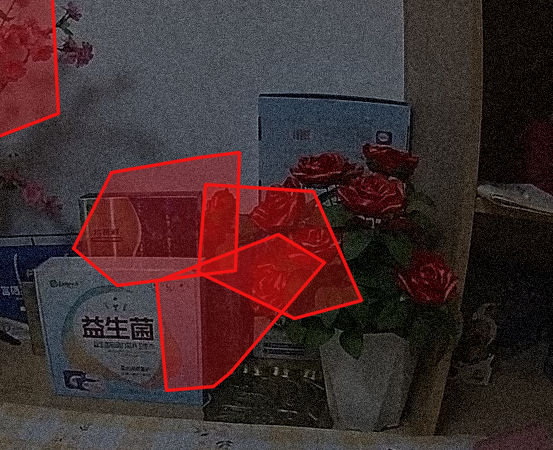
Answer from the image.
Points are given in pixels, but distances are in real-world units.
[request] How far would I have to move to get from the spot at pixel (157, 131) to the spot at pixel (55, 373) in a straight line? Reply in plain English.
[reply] As the crow flies, the spot at pixel (157, 131) to the spot at pixel (55, 373) is 51.2cm.
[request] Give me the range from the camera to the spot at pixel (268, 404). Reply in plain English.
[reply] The depth of the spot at pixel (268, 404) is 81.6cm.
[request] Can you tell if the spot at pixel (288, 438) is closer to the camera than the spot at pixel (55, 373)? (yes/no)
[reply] Yes
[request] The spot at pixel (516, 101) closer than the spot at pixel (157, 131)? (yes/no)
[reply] Yes
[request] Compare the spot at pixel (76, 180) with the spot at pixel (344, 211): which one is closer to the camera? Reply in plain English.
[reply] From the camera's viewpoint, the closer of the spot at pixel (76, 180) and the spot at pixel (344, 211) is the spot at pixel (344, 211).
